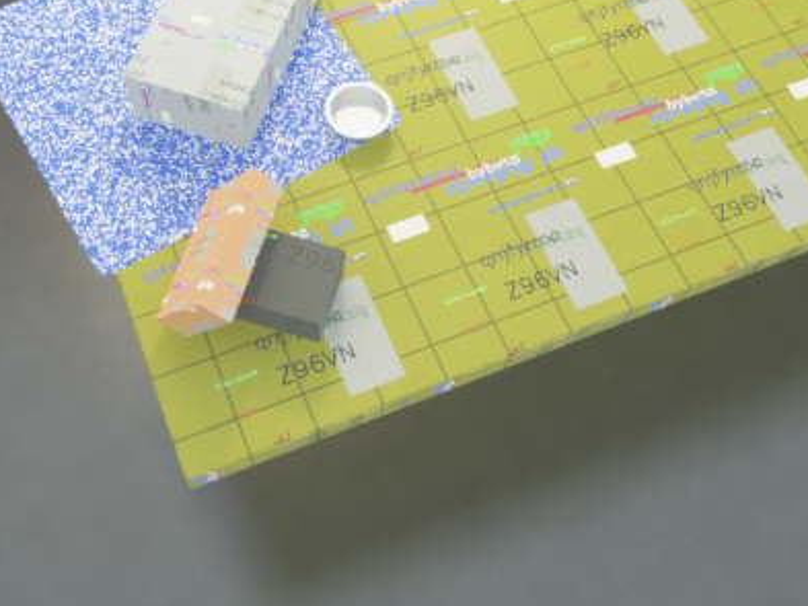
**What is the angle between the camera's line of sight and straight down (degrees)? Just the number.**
24

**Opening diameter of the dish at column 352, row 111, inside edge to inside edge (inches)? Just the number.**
2.0

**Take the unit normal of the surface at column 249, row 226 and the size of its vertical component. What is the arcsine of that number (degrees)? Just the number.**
55

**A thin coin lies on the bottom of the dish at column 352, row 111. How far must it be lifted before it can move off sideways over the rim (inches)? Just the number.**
0.5

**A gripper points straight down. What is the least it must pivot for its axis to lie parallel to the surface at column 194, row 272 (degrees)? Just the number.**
35

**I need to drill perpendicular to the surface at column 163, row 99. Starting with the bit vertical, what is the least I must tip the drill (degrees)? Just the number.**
89

